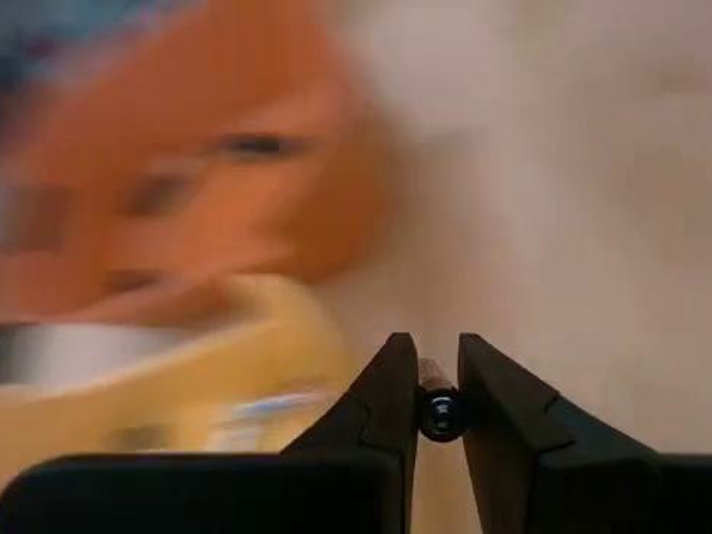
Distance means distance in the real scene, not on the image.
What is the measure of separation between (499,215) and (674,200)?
0.216ft

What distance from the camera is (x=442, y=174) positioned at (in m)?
0.222

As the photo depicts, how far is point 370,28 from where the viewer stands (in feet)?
0.920

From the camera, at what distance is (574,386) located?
16.3 cm

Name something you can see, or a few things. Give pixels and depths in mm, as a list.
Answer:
- battery (439, 411): 88 mm

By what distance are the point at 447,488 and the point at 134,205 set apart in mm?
261

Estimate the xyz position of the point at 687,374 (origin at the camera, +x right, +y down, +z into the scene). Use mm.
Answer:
(109, 35, 147)

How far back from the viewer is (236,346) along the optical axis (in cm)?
19.3

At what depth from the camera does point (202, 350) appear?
0.639 ft

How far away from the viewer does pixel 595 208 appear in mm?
181

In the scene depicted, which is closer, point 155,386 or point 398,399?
point 398,399

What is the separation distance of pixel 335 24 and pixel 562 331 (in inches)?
9.09

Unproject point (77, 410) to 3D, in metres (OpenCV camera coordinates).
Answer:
(-0.127, 0.066, 0.232)

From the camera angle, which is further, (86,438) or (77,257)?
(77,257)

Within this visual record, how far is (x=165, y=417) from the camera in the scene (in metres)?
0.239

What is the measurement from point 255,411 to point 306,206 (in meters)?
0.093

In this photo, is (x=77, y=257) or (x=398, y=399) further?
(x=77, y=257)

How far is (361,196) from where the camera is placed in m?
0.239
